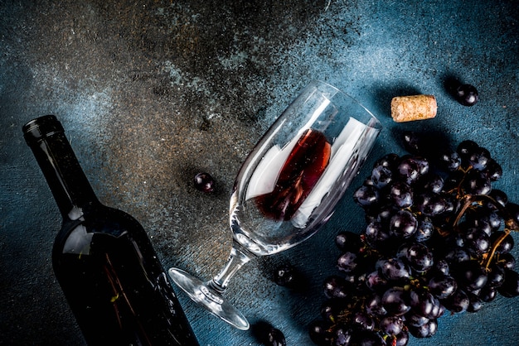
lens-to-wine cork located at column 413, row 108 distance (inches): 22
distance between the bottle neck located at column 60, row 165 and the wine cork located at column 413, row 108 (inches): 12
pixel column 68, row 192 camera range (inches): 19
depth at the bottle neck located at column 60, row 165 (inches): 18
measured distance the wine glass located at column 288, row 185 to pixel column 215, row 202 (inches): 5
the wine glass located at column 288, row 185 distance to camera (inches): 19
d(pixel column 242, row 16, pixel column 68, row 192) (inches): 9
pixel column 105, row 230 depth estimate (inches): 20
